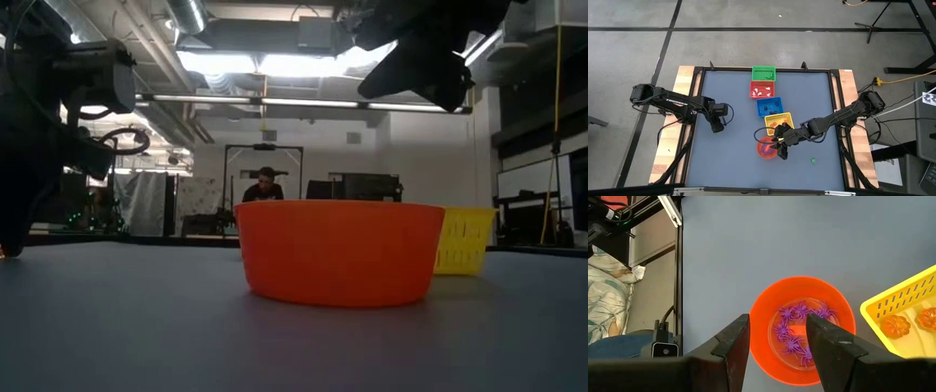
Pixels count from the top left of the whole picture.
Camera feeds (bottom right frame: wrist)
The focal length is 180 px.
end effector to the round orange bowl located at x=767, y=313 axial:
4.8 inches.
